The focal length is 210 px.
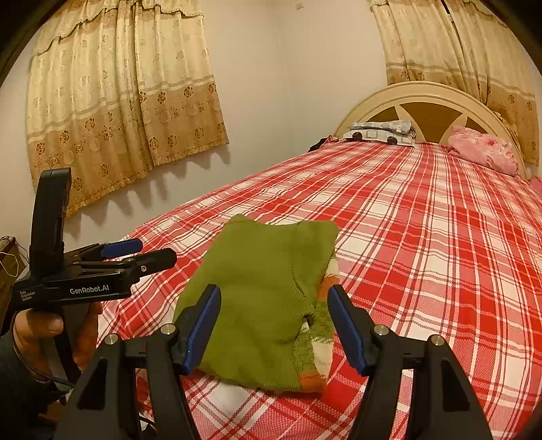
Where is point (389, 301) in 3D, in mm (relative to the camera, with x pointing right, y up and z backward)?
(166, -97, -252)

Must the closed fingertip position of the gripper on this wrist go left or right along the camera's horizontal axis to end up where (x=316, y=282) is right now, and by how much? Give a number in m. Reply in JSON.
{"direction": "right", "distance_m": 0.051}

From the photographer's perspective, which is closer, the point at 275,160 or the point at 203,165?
the point at 203,165

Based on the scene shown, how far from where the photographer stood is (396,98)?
127.6cm

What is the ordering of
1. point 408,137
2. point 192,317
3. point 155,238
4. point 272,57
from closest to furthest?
point 192,317, point 155,238, point 408,137, point 272,57

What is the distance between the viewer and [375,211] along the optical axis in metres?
0.469

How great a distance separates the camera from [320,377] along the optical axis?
15.4 centimetres

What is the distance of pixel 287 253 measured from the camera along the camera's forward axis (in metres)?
0.278

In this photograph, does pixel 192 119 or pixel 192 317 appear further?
pixel 192 119

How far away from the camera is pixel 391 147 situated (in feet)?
3.783

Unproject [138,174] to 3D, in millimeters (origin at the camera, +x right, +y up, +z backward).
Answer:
(-869, 377, -1103)

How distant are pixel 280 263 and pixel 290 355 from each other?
0.389ft

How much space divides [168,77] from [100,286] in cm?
160.0

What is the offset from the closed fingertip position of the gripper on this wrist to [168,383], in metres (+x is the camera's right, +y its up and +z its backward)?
(-0.036, -0.014, 0.079)

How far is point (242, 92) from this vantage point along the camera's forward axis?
1.541 m

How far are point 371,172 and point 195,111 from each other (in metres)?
1.295

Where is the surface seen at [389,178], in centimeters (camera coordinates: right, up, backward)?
(40.8, 19.0, -62.8)

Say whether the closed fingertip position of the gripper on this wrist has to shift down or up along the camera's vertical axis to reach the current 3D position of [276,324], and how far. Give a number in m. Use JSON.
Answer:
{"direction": "down", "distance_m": 0.057}

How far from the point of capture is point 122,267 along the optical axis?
0.413 feet

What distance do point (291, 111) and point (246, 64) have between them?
76.2cm

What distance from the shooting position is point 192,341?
0.075 meters

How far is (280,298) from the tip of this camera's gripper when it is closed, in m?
0.099

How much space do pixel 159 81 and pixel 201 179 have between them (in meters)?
0.869

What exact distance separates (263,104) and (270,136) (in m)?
0.351

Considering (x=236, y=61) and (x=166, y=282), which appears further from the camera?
(x=236, y=61)

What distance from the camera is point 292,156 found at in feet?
7.246

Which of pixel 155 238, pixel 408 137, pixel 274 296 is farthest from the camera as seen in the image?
pixel 408 137
